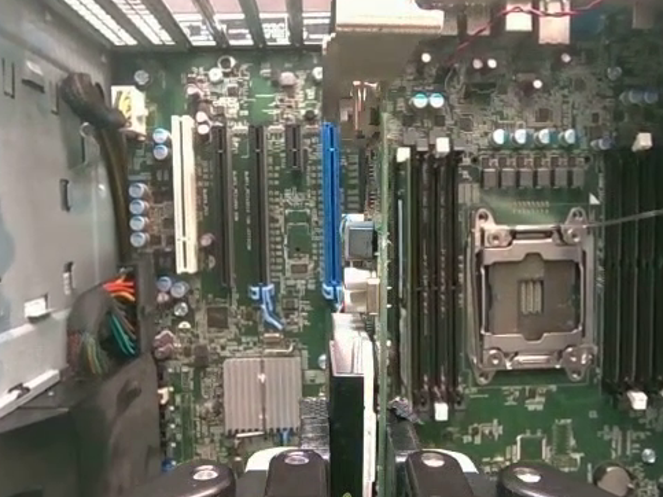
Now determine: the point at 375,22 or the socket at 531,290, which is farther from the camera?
the socket at 531,290
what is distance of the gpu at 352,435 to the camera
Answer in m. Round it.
0.12 m
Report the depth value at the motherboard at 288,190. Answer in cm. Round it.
31 cm
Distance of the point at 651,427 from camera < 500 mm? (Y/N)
Y
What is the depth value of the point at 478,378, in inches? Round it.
12 in
